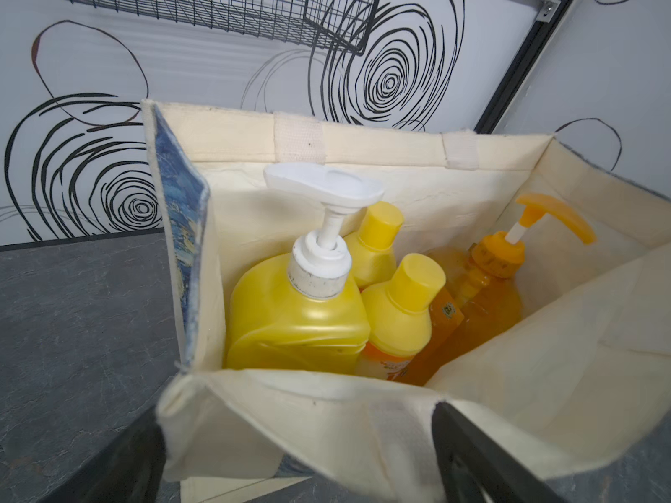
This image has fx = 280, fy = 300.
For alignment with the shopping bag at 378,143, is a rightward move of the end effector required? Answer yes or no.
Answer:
yes
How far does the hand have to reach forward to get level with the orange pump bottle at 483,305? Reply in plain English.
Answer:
Something like 143 millimeters.
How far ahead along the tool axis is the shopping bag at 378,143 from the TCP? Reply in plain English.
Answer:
About 181 millimeters.
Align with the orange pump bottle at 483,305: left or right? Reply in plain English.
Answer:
My answer: right.
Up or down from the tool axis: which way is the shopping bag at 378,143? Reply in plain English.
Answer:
It's up.
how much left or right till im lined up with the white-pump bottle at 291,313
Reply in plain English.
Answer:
4 millimeters left, roughly.
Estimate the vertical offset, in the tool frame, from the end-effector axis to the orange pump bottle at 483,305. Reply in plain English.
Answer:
The gripper should go 64 millimeters down.
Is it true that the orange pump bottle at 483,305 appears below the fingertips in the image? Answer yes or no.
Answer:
No.
